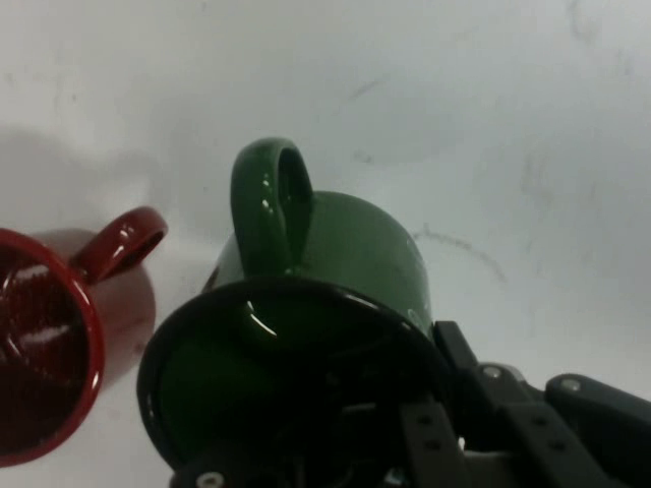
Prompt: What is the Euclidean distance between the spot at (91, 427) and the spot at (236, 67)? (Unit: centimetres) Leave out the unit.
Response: 20.3

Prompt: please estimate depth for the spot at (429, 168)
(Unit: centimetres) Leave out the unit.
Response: 30.8

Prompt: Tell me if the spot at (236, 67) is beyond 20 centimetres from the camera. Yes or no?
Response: Yes

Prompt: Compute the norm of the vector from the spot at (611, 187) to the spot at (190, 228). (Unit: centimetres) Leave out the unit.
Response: 21.1

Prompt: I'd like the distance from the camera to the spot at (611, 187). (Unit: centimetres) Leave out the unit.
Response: 30.5

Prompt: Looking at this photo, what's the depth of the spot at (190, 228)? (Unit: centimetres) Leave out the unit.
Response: 31.6

